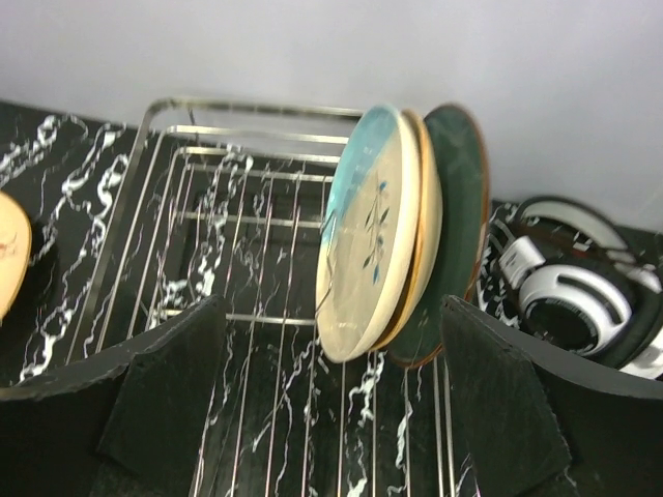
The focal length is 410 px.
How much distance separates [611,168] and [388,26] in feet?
0.908

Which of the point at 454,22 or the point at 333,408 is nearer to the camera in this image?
the point at 454,22

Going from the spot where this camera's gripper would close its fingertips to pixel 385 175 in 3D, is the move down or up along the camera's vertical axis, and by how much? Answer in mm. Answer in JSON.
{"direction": "up", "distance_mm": 76}

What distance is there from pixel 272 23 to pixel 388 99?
12.5 centimetres

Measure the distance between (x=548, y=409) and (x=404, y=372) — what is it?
34.8 centimetres

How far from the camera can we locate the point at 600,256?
0.427 meters

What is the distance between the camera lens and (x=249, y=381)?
394 millimetres

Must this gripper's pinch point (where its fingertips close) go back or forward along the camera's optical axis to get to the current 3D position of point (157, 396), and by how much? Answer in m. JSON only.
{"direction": "back", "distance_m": 0.056}

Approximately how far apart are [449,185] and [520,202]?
0.260 m

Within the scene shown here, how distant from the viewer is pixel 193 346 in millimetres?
117

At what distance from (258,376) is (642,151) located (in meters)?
0.432

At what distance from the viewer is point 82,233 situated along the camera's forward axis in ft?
1.461

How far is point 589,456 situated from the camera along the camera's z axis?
62 millimetres

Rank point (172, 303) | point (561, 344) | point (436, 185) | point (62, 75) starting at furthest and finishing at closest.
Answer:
point (62, 75) > point (172, 303) > point (561, 344) > point (436, 185)

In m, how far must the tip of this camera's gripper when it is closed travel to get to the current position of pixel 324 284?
0.248

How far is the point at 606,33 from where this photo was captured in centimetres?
29.3

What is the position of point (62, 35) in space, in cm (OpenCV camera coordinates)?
(-27.0, -21.5, 39.7)

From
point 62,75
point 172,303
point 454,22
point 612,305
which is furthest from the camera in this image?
point 62,75

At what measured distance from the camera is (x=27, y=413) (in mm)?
55

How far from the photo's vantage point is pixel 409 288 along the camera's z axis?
25.2 cm

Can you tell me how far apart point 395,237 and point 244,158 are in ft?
1.011

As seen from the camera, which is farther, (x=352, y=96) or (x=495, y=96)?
(x=352, y=96)

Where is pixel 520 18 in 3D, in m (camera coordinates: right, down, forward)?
(0.136, -0.173, 0.295)

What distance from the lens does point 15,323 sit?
40.1 cm

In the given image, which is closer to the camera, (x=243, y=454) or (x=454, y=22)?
(x=454, y=22)

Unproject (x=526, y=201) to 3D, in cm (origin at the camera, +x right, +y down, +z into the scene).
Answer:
(21.8, -5.9, 46.0)

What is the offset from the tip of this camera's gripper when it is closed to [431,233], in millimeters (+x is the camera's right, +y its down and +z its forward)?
(63, -32, 111)
